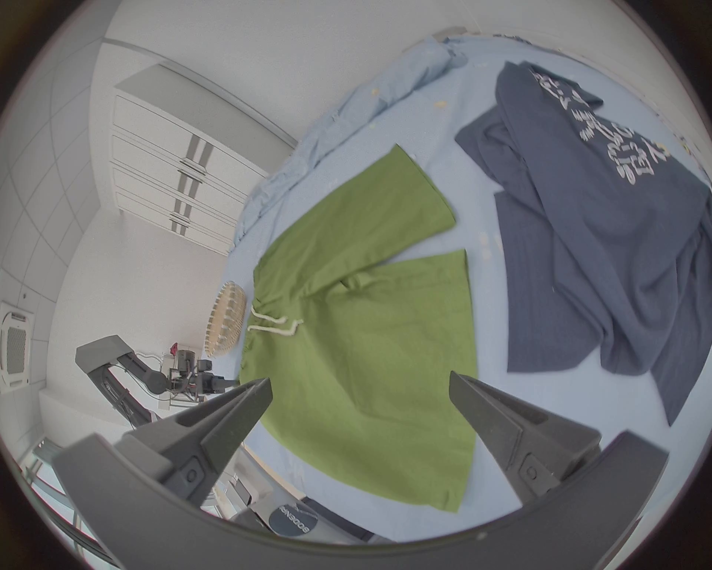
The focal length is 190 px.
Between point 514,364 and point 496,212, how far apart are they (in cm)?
16.0

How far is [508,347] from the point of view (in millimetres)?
136

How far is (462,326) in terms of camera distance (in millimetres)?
167

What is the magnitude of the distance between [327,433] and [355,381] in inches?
3.35

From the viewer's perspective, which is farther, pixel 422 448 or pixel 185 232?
pixel 185 232

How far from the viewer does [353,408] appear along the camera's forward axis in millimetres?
204

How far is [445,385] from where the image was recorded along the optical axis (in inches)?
6.22

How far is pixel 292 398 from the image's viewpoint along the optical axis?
0.276m

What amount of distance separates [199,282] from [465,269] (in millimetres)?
3462

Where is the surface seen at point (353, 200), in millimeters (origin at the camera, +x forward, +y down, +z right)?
(358, -167, -4)

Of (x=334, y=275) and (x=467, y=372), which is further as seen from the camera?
(x=334, y=275)

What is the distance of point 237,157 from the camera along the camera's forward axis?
1072mm

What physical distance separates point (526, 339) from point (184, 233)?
2.794 m

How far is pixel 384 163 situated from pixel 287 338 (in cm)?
38.7

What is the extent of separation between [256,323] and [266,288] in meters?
0.093

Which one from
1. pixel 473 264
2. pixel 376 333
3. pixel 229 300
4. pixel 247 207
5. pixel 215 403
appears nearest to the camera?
pixel 215 403

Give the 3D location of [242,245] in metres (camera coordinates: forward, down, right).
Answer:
(1.023, -0.239, -0.667)

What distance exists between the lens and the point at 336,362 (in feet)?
0.765

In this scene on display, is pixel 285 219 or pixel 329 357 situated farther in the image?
pixel 285 219

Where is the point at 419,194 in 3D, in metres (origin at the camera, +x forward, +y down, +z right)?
(0.254, -0.132, 0.093)

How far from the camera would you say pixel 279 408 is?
0.921 feet

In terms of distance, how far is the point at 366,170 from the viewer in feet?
1.245

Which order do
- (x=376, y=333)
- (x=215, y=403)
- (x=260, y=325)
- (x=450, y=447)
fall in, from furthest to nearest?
(x=260, y=325), (x=376, y=333), (x=450, y=447), (x=215, y=403)
